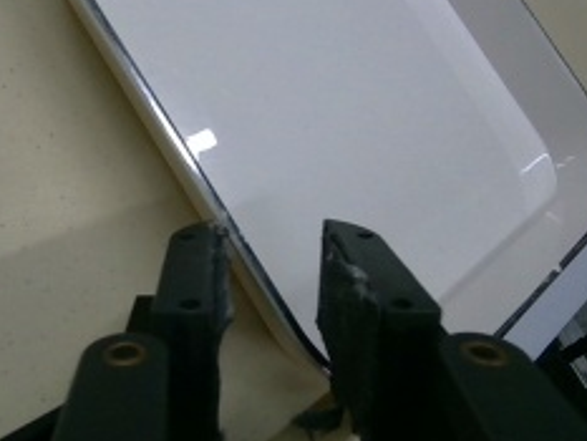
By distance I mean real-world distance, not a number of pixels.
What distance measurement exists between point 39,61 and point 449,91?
0.149 meters

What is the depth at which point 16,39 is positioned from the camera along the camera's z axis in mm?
123

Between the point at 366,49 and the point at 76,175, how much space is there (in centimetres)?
11.7

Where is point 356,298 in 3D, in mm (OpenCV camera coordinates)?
(9, 12, 84)

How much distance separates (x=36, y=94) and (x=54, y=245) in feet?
0.121

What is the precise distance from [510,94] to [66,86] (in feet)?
0.589

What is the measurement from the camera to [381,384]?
0.074 metres

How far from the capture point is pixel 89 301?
11.3 centimetres

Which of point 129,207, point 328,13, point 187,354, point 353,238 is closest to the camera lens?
point 187,354

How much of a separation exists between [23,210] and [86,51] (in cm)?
4.6

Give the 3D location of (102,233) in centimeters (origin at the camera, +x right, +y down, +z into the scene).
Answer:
(-4.3, 0.3, 11.9)

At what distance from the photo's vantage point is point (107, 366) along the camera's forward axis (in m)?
0.065

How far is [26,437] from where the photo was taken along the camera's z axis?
6.3 centimetres

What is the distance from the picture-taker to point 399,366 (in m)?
0.075

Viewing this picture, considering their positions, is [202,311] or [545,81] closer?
[202,311]

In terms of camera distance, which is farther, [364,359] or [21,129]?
[21,129]

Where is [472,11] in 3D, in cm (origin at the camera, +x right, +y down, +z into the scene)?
(7.2, -8.5, 23.5)

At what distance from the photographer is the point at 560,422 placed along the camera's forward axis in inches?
2.36

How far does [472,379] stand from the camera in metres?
0.066

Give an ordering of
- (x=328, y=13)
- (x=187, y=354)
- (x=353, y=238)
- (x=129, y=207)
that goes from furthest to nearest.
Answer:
(x=328, y=13) → (x=129, y=207) → (x=353, y=238) → (x=187, y=354)

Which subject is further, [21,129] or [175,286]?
[21,129]

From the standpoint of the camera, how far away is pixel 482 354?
0.239 feet

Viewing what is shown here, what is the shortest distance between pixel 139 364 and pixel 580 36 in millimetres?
272
